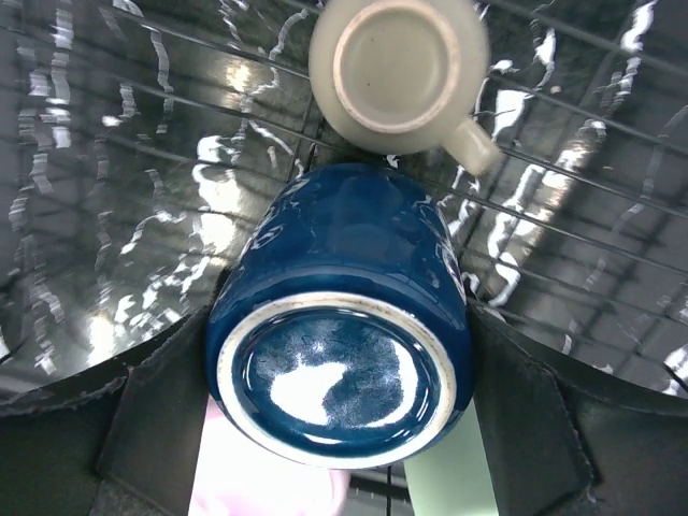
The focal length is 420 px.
Looking from the dark blue cup seen at column 340, row 357 in the image, is the beige cup seen at column 398, row 67 up or down? up
Is the dark blue cup seen at column 340, row 357 too wide to fit in a gripper that opens to 5 in? Write 1 for yes and 0 for no. 0
